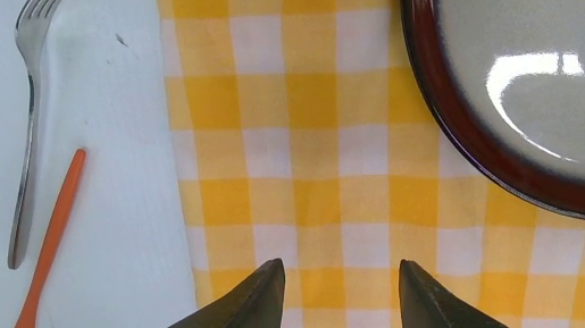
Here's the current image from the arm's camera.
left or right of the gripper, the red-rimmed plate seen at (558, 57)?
Right

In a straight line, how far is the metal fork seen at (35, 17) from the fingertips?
8.2 inches

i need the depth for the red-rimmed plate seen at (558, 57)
7.5 inches

